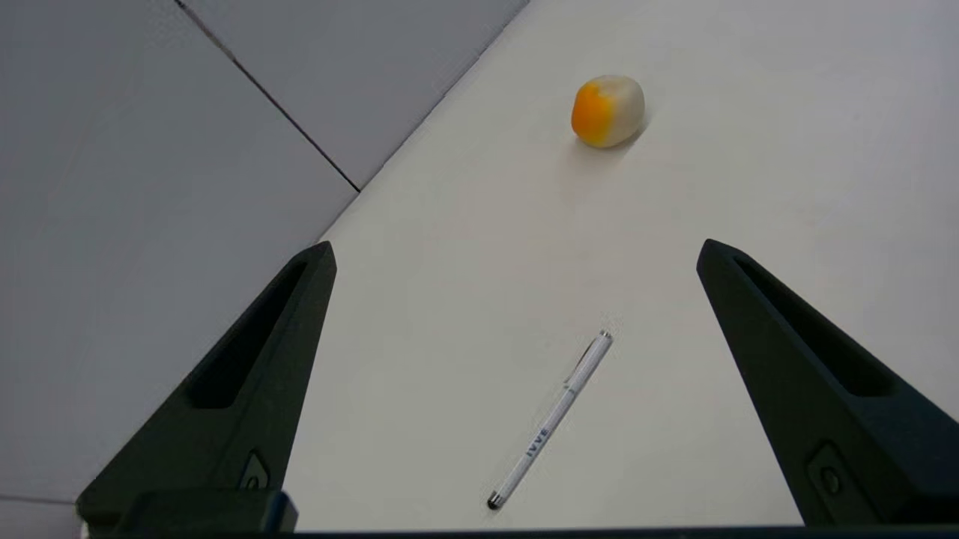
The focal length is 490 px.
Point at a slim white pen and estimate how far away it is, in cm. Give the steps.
Position in the image: (601, 343)
Opposite edges: (492, 508), (608, 333)
Apparent size = √((608 - 492)² + (508 - 333)²) = 210 px
True size ≈ 14.1 cm
Depth = focal length · true size / apparent size = 490 · 14.1 / 210 = 32.9 cm
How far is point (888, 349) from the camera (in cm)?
27.5
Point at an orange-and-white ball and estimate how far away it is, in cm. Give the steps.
Position in the image: (610, 103)
Opposite edges: (608, 75), (608, 147)
Apparent size = 147 - 75 = 72 px
True size ≈ 5.9 cm
Depth = focal length · true size / apparent size = 490 · 5.9 / 72 = 40.2 cm
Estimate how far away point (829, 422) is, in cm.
7.6
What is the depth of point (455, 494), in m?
0.333
